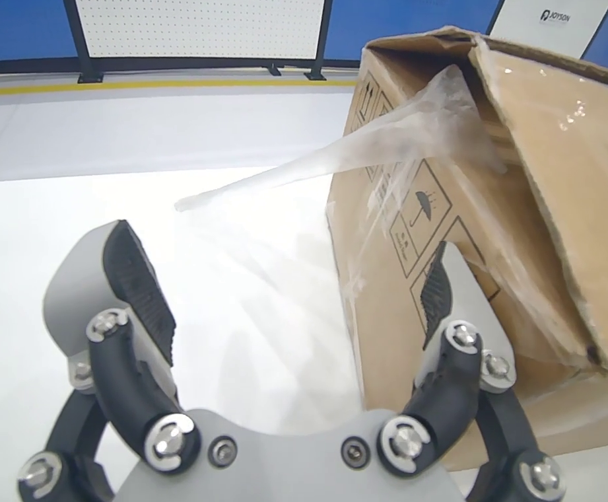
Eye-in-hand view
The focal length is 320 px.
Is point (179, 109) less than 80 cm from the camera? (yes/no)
no
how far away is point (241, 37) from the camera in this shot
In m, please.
1.927 m
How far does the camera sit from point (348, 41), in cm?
219.0 cm
